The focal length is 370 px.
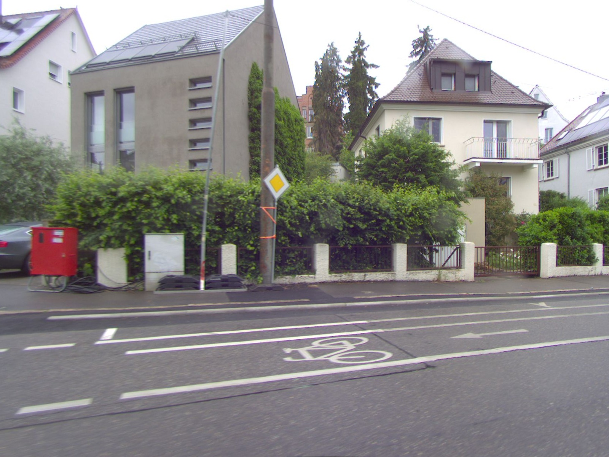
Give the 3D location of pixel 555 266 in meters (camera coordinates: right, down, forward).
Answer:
(8.83, 1.27, 12.57)

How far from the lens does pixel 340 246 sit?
1109 centimetres

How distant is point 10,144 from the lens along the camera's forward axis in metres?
13.3

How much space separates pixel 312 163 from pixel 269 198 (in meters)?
19.9

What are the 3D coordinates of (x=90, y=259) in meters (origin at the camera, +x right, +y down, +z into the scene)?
(-4.88, 0.67, 8.94)

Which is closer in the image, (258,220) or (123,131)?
(258,220)

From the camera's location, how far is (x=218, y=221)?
10168mm

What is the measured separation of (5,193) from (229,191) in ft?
27.5

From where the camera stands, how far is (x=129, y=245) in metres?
8.76

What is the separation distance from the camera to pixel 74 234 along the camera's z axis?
8.84 metres

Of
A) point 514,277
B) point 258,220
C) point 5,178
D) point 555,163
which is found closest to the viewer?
point 258,220

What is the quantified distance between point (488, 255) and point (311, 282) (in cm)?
1129

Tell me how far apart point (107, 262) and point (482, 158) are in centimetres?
1750

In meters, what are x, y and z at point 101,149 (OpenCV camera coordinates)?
(-8.99, -3.35, 17.37)

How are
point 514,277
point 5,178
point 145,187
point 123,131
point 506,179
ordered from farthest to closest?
point 506,179 → point 123,131 → point 5,178 → point 514,277 → point 145,187

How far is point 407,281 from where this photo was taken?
10.7 metres

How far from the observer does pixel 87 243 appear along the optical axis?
28.3 ft

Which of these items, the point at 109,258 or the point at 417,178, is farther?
the point at 417,178

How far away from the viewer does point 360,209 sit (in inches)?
410

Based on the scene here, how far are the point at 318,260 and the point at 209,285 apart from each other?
9.63ft

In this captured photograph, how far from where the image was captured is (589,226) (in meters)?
13.6

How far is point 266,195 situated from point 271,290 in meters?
2.22

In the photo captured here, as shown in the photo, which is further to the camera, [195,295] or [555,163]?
[555,163]
